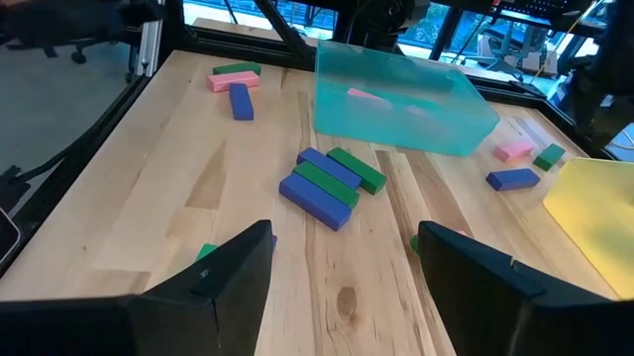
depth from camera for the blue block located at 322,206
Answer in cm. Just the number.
31.7
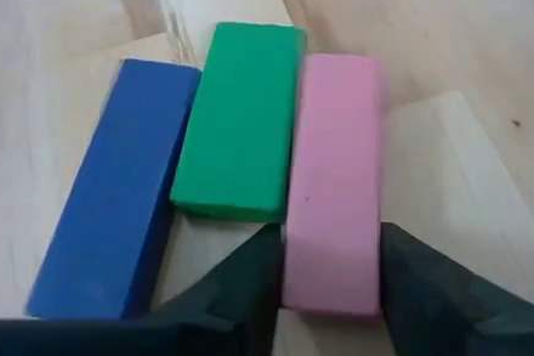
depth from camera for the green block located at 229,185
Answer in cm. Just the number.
9.9
